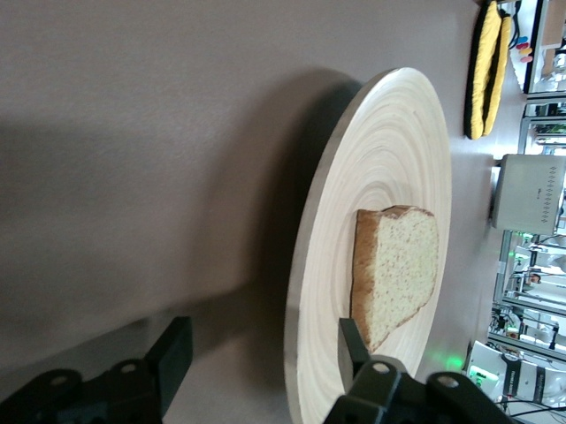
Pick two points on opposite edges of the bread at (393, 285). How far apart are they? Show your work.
True size ≈ 11.5 cm
Edge pixels: (391, 332), (398, 206)
Size in the image = sqrt((398 - 391)^2 + (332 - 206)^2) = 126 px
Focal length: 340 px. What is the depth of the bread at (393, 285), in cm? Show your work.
Distance from the camera = focal length * true size / size in the image = 340 * 11.5 / 126 = 31.0 cm
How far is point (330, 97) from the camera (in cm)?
24.9
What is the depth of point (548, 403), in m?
1.04
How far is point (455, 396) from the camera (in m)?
0.10
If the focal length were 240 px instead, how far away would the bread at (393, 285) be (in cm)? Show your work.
Distance from the camera = focal length * true size / size in the image = 240 * 11.5 / 126 = 21.9 cm
